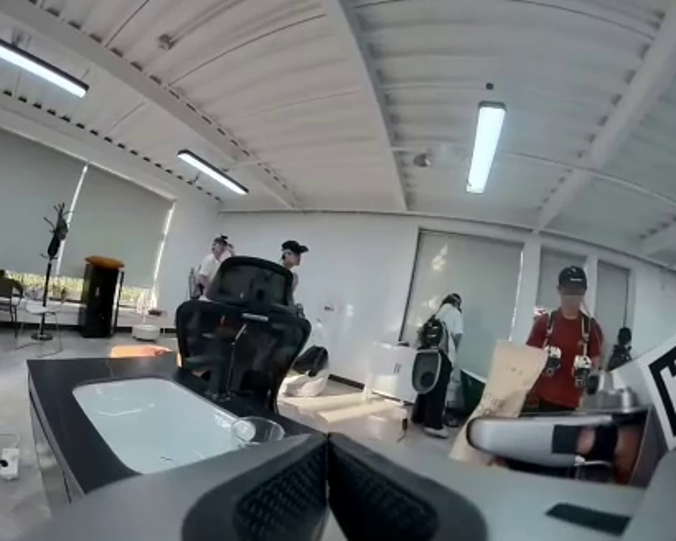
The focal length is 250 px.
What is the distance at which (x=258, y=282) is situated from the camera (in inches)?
33.05

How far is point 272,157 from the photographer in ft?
10.587

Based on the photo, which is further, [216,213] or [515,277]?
[216,213]

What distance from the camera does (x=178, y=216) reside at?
159.57 inches

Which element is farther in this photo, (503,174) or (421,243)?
(421,243)

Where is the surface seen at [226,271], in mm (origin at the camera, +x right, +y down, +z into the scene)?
(-405, -5, 865)

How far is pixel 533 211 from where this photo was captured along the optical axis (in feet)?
9.789

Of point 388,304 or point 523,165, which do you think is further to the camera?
point 388,304

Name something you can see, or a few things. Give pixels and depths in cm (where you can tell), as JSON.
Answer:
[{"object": "cup", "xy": [254, 426]}, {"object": "black office chair", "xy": [243, 329], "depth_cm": 84.8}]

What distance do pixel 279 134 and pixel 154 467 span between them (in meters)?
3.128

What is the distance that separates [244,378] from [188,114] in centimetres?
282.5

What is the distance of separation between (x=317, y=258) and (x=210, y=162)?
221.8cm

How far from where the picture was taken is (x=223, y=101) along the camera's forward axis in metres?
2.229

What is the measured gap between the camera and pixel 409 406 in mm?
2879

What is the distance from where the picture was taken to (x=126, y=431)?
0.342 m

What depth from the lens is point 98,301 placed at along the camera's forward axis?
103.99 inches

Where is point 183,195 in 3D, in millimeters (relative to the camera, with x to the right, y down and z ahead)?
(-2765, -1450, 4097)

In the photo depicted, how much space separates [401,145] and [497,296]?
7.939ft
